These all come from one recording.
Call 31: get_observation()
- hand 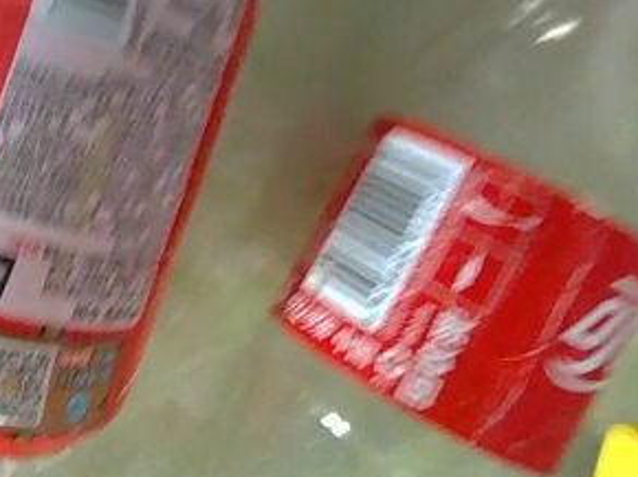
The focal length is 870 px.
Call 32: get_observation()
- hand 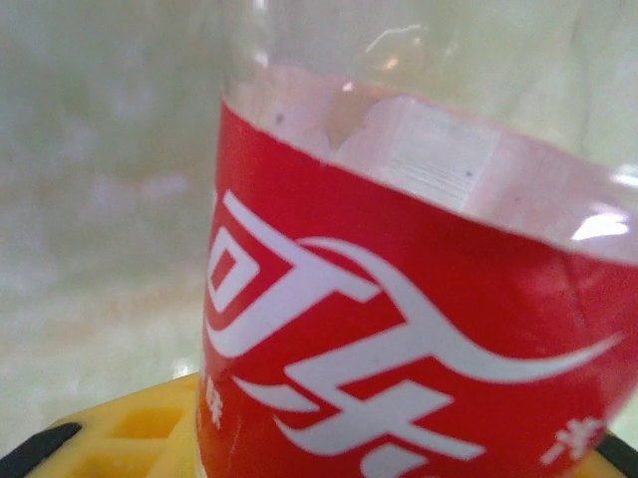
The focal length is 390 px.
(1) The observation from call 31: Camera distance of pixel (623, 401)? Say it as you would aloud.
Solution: Twenty-three centimetres.
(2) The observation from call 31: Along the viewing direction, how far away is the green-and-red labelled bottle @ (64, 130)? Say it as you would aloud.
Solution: Thirteen centimetres.
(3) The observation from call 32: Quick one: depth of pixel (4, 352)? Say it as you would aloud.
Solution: Fifteen centimetres.
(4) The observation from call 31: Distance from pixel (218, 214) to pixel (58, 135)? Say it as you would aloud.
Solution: Seven centimetres.
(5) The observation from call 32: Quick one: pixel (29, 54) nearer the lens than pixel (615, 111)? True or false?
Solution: True.
